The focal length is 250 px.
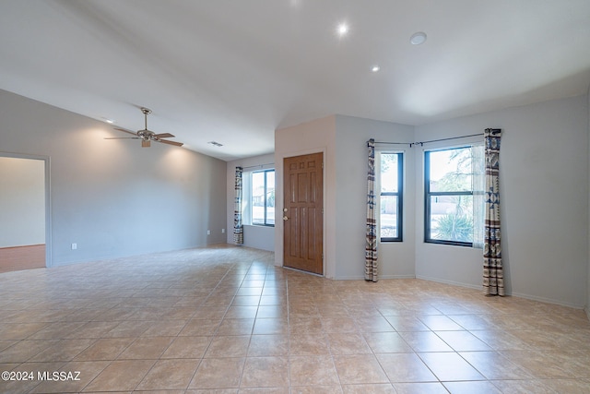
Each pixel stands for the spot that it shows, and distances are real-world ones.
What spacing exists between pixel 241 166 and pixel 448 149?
207 inches

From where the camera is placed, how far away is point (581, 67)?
256 cm

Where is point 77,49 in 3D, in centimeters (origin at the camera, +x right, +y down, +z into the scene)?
(-267, -181, 305)

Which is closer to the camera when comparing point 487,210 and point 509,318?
point 509,318

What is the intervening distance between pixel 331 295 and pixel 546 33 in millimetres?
3481

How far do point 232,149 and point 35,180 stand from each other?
18.2 feet

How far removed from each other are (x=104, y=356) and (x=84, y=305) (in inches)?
55.9

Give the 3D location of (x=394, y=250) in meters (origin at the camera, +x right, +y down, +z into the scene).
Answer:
(1.67, 0.90, 4.18)

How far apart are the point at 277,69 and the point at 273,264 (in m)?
3.60

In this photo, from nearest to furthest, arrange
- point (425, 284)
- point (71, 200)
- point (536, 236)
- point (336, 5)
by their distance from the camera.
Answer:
1. point (336, 5)
2. point (536, 236)
3. point (425, 284)
4. point (71, 200)

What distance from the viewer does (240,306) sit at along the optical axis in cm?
303

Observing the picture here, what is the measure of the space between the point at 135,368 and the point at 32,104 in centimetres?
555

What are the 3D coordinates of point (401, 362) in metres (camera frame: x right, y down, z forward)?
(0.85, 1.32, 1.98)

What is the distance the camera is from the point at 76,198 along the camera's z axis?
516 centimetres

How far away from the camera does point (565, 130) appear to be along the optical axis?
3.10 meters

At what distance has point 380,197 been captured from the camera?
412 cm

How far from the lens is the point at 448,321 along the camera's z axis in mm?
2660

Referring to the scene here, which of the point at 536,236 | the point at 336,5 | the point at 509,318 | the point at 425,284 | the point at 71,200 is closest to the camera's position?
the point at 336,5

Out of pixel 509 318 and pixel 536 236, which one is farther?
pixel 536 236

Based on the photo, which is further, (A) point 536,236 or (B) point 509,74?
(A) point 536,236

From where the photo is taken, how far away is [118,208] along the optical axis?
5719 mm

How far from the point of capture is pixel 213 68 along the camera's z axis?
3037 mm

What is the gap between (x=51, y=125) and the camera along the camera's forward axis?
4875 millimetres
